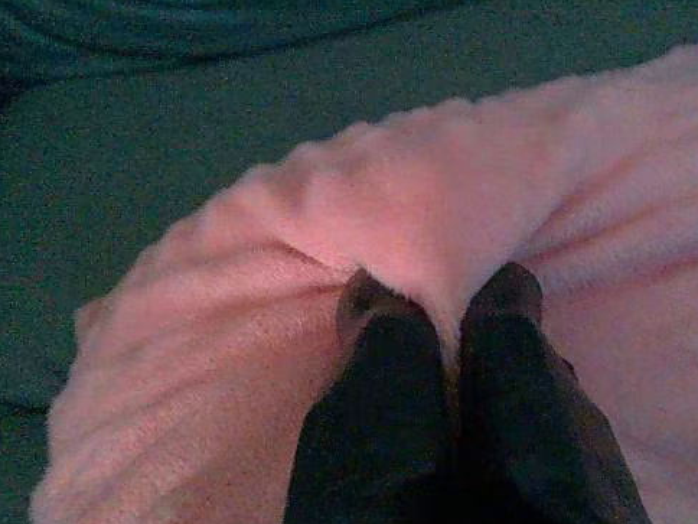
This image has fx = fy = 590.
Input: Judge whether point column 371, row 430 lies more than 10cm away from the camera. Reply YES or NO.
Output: NO
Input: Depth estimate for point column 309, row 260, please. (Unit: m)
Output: 0.109m
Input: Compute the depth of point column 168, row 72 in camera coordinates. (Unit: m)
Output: 0.408m
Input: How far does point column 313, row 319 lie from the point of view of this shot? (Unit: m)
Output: 0.105m
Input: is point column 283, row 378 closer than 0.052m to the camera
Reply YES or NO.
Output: NO
